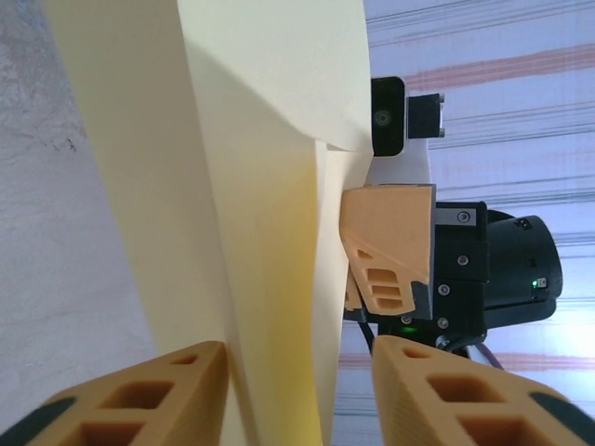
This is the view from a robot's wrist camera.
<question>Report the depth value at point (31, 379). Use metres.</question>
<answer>0.259 metres</answer>
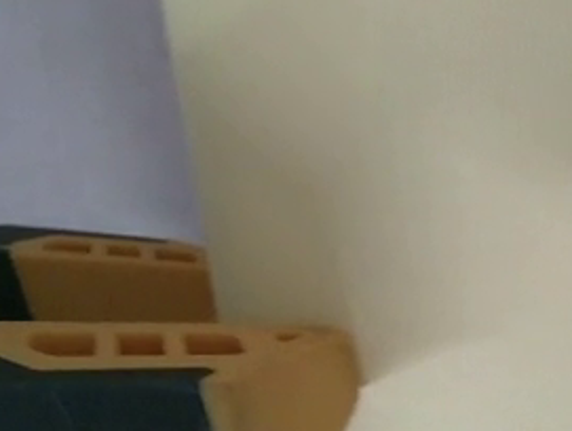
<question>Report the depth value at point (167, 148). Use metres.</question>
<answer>0.233 metres</answer>
